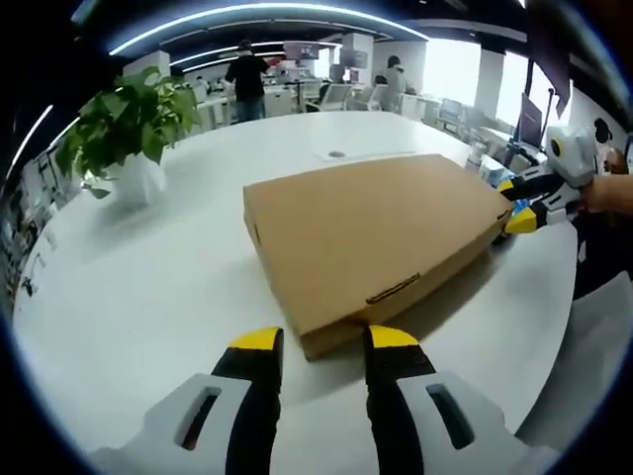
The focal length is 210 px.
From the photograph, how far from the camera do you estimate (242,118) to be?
2.219 meters

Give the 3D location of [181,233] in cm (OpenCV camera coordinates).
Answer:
(-22.6, -0.4, 27.5)

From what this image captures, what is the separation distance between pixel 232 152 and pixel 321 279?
1.753 feet

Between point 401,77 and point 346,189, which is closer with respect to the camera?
point 346,189

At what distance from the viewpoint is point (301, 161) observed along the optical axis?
44.6 centimetres

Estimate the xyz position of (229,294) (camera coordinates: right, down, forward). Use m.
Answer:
(-0.103, 0.064, 0.205)

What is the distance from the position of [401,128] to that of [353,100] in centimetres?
247.2

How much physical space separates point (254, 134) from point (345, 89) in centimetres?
223.5

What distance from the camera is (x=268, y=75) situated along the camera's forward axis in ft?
13.504

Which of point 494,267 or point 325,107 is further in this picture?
point 325,107

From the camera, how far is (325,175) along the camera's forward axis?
19.9 cm

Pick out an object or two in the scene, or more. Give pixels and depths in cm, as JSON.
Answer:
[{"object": "white counter", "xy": [148, 287], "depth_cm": 19.8}, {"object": "closed shoe box", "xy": [372, 233], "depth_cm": 14.2}]

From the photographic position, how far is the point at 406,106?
3392 millimetres

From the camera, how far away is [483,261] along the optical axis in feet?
0.777

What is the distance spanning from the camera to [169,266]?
0.740 feet

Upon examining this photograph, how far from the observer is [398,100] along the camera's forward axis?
9.205ft

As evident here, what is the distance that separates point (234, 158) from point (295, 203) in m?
0.414

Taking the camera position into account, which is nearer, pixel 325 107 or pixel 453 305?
pixel 453 305
